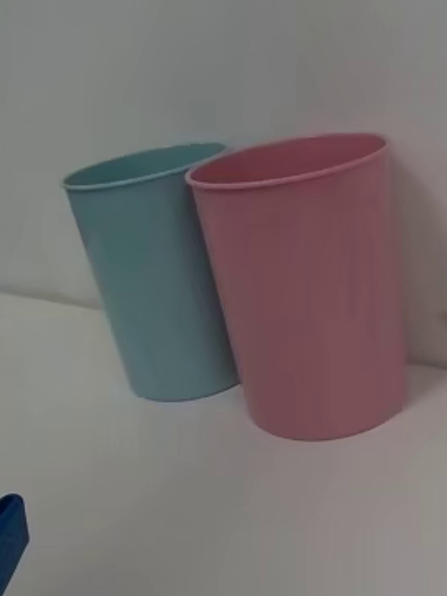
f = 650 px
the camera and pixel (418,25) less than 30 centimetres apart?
No
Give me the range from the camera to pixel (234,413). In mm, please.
611 millimetres
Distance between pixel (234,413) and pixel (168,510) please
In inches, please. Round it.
5 inches
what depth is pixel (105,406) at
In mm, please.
666 millimetres
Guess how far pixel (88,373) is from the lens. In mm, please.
745 millimetres
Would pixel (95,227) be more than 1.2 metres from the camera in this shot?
No
